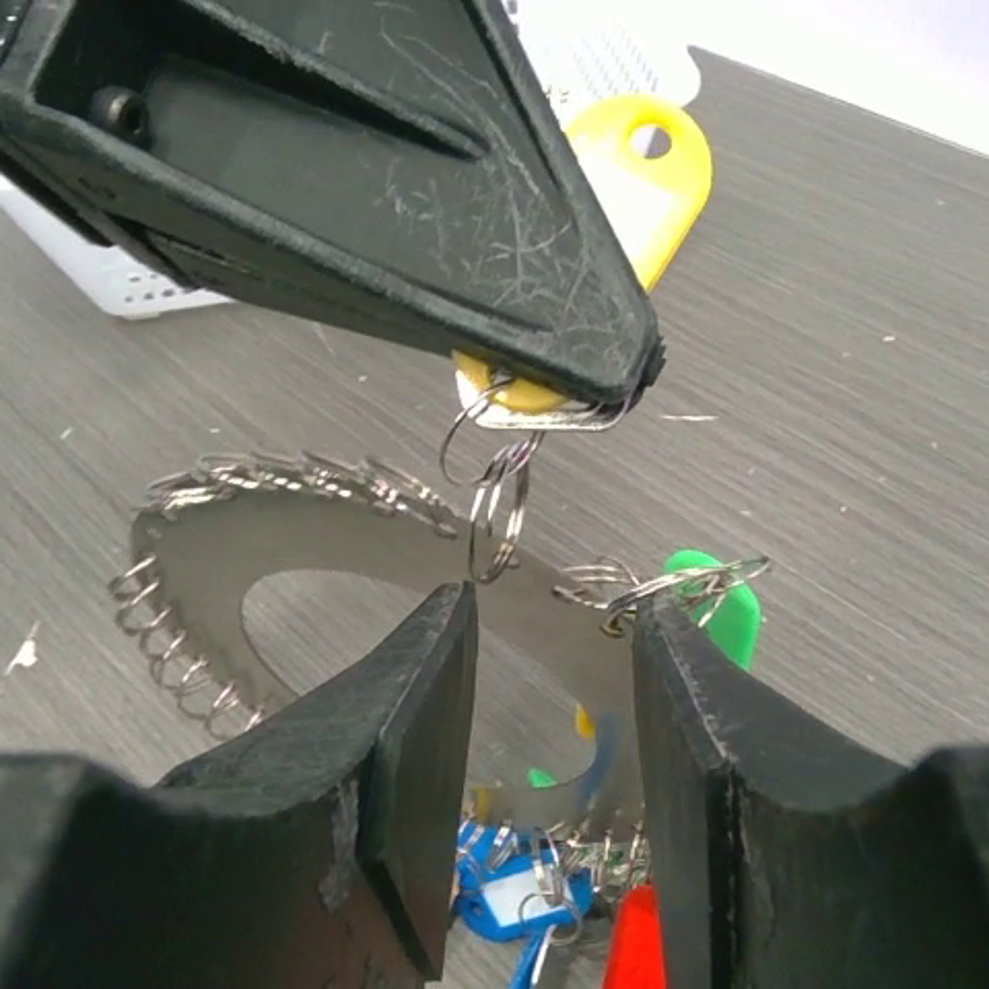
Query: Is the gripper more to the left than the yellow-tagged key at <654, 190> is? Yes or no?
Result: Yes
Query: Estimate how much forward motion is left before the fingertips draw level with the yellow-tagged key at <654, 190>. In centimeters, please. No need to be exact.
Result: 3 cm
